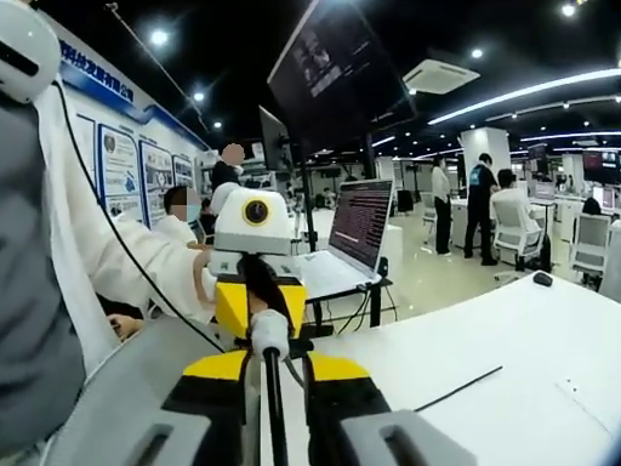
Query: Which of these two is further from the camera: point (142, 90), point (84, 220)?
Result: point (142, 90)
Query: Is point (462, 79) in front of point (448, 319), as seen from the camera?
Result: no
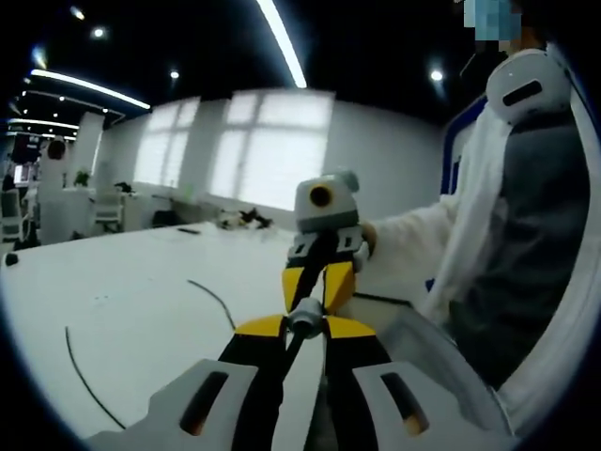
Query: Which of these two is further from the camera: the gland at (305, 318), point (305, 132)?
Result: point (305, 132)
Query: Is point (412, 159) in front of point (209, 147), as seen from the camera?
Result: yes
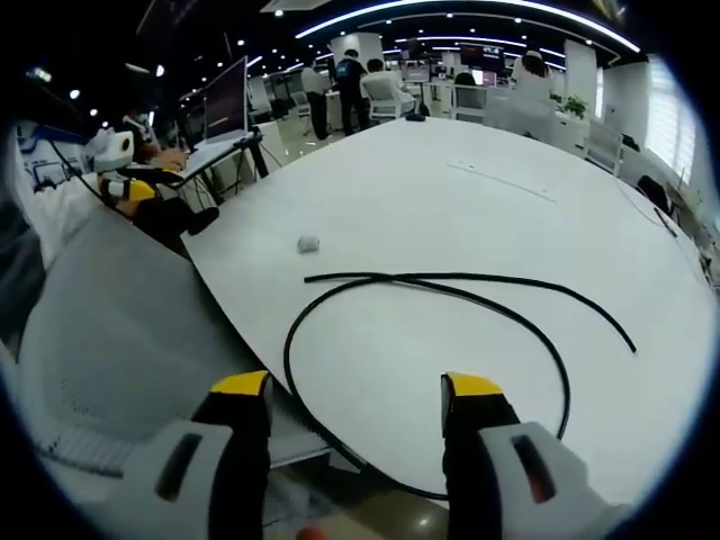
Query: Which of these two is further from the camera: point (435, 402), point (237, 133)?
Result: point (237, 133)
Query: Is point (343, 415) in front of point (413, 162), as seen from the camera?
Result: yes
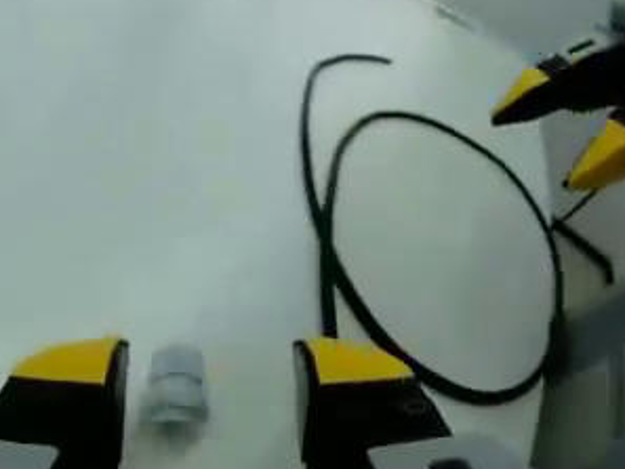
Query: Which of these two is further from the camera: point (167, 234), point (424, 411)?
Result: point (167, 234)
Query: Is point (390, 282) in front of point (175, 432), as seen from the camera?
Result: no
